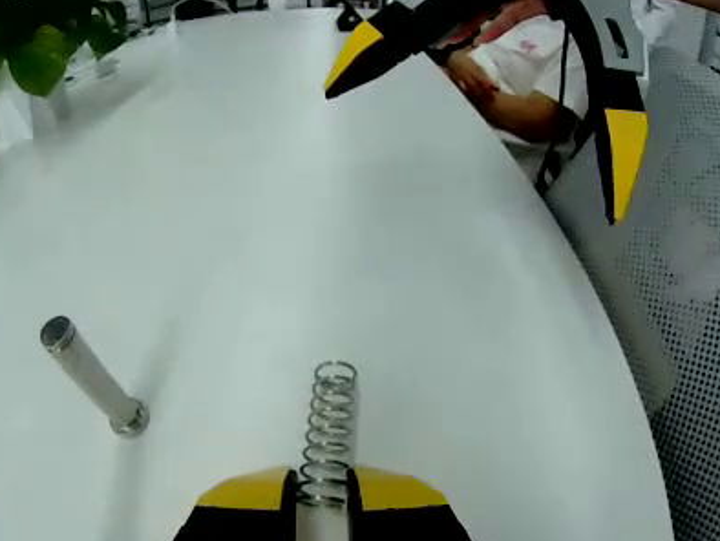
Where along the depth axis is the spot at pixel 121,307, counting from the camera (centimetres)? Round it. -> 17 cm
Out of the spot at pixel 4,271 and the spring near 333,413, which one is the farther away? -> the spot at pixel 4,271
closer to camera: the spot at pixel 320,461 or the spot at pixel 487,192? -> the spot at pixel 320,461
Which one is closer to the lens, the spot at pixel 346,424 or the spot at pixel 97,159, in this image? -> the spot at pixel 346,424
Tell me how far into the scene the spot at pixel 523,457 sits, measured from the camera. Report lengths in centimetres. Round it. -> 13 cm
